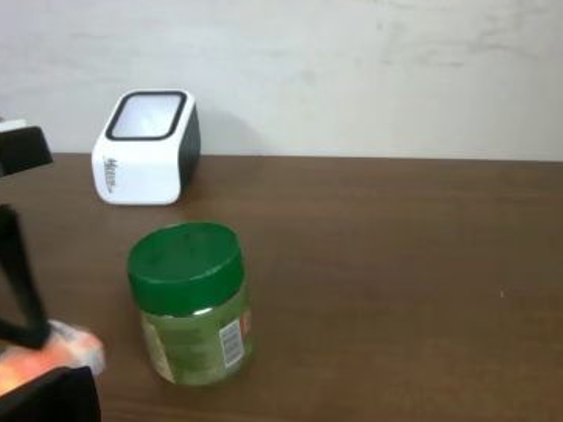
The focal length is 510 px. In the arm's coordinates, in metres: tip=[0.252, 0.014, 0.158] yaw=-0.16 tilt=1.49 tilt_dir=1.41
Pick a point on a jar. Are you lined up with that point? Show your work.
Jar: pixel (185, 260)
Going straight down, the gripper lands: below the picture
Offset right in the picture: about -0.088 m
Offset up in the picture: about 0.174 m
Picture right, in the arm's axes = (cos(yaw), sin(yaw)) = (cos(-0.16), sin(-0.16)) = (0.987, -0.159)
Picture up, in the arm's axes = (-sin(yaw), cos(yaw)) = (0.159, 0.987)
Move = offset right * picture right + offset up * picture up = -0.088 * (0.987, -0.159) + 0.174 * (0.159, 0.987) = (-0.059, 0.186) m
New position = tip + move = (0.252, 0.014) + (-0.059, 0.186) = (0.193, 0.200) m
Distance to move = sqrt((-0.059)^2 + 0.186^2) = 0.195 m
Lined up (within 0.02 m)? 0.195 >= 0.02, so no
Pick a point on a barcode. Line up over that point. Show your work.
Barcode: pixel (230, 334)
Going straight down, the gripper lands: below the picture
Offset right in the picture: about -0.066 m
Offset up in the picture: about 0.165 m
Picture right, in the arm's axes = (cos(yaw), sin(yaw)) = (cos(-0.16), sin(-0.16)) = (0.987, -0.159)
Picture up, in the arm's axes = (-sin(yaw), cos(yaw)) = (0.159, 0.987)
Move = offset right * picture right + offset up * picture up = -0.066 * (0.987, -0.159) + 0.165 * (0.159, 0.987) = (-0.039, 0.173) m
New position = tip + move = (0.252, 0.014) + (-0.039, 0.173) = (0.213, 0.187) m
Distance to move = sqrt((-0.039)^2 + 0.173^2) = 0.177 m
Lined up to begin with (within 0.02 m)? 0.177 >= 0.02, so no
